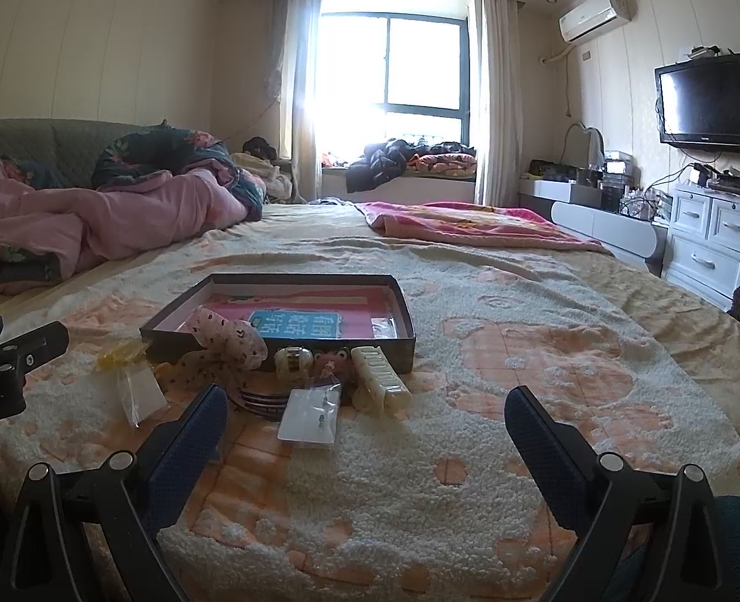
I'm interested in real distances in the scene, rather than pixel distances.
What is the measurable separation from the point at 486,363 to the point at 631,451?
0.186 m

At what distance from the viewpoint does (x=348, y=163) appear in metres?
3.039

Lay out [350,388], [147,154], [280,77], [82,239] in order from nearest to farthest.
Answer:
[350,388], [82,239], [147,154], [280,77]

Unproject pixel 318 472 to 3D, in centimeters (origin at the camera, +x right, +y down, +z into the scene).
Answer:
(-3.4, 11.4, 20.5)

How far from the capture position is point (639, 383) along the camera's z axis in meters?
0.293

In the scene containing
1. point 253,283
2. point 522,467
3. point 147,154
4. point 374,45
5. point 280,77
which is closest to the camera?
point 522,467

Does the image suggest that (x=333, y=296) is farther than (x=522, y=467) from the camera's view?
Yes

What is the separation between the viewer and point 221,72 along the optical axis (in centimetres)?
251.8

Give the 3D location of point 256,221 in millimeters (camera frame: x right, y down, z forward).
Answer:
(-490, -344, 1399)

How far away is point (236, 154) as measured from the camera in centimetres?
238.0

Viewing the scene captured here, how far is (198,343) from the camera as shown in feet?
1.058

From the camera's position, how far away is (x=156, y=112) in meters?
1.862

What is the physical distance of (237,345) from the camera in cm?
28.6

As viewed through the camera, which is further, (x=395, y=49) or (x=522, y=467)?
(x=395, y=49)

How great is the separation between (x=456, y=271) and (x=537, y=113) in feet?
9.593

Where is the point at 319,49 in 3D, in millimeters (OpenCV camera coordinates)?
(-441, -2238, 2427)

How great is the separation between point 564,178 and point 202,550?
321.8 centimetres

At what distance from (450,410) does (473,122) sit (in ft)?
11.814

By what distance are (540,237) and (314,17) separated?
111.38 inches

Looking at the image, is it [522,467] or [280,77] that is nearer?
[522,467]

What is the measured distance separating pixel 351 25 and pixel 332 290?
3753mm

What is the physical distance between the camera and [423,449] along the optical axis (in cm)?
22.9

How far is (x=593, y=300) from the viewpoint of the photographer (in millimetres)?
533
